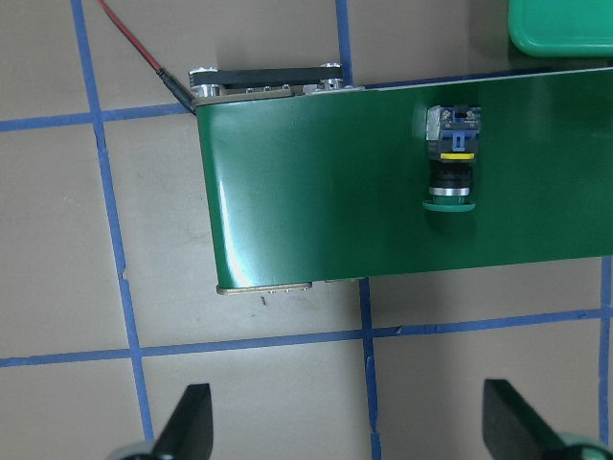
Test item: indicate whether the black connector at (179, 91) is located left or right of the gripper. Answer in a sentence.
The lateral correction needed for the black connector at (179, 91) is to the left.

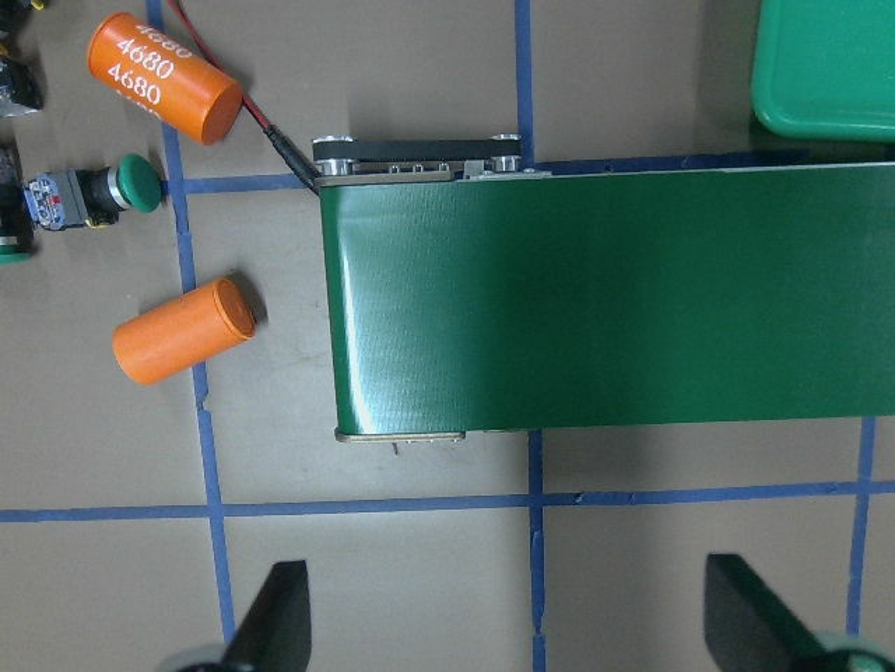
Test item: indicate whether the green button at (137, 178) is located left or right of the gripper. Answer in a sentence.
The lateral correction needed for the green button at (137, 178) is to the left.

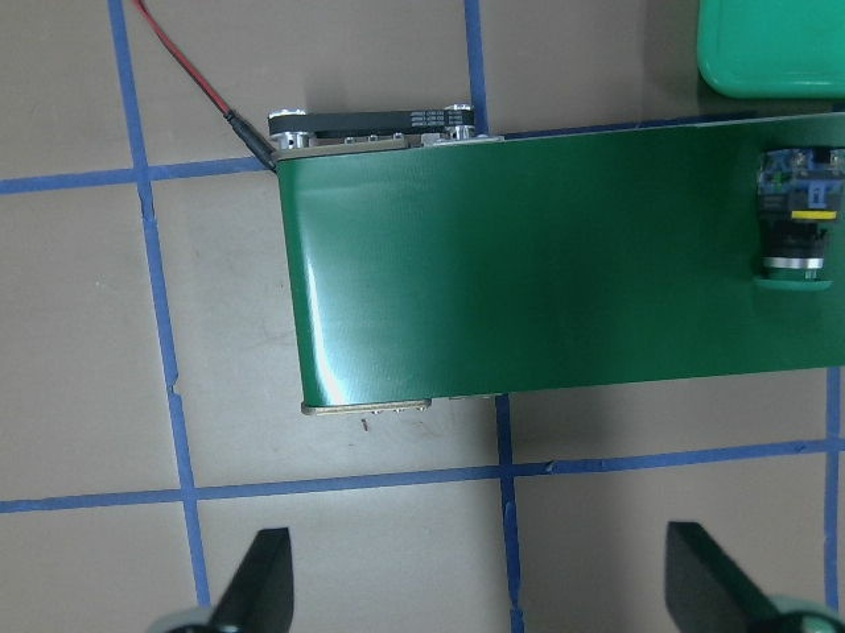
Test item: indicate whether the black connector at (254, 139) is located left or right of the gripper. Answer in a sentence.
The lateral correction needed for the black connector at (254, 139) is to the left.

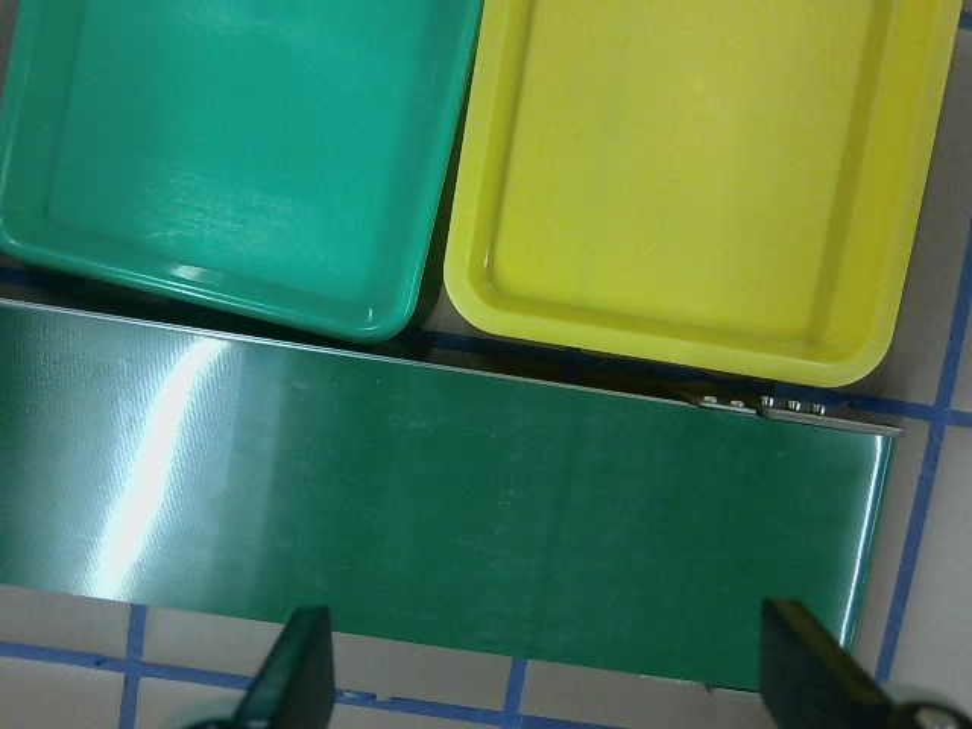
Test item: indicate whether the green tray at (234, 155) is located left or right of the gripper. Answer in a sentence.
The lateral correction needed for the green tray at (234, 155) is to the left.

